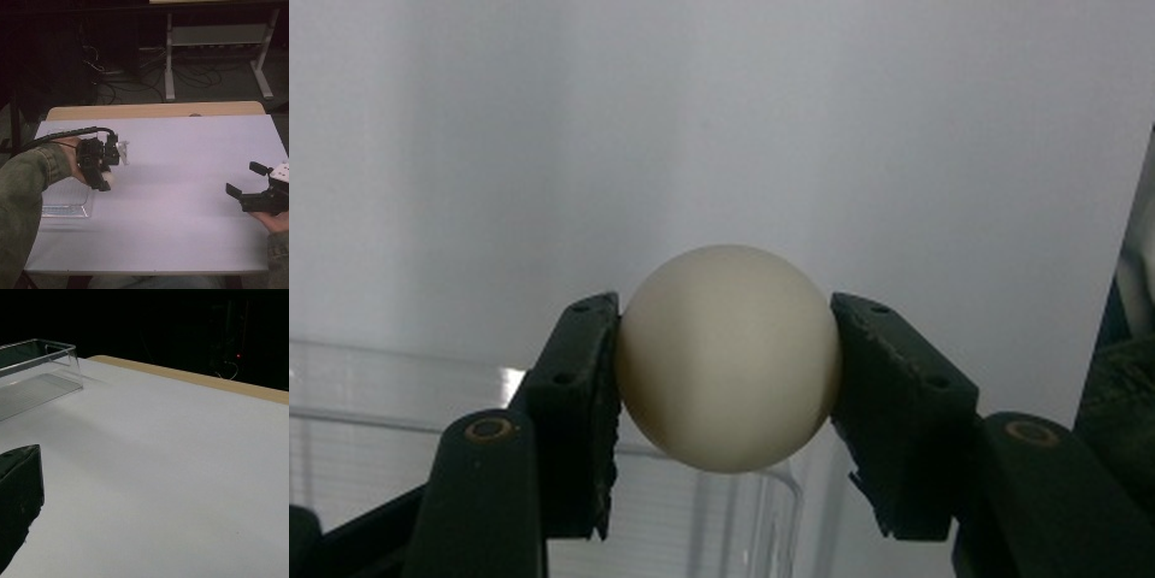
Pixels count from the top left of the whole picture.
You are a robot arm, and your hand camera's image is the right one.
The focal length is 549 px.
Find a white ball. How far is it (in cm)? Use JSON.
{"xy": [728, 356], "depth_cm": 7.5}
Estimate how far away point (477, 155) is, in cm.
24.1
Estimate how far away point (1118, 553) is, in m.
0.05
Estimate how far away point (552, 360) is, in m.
0.07
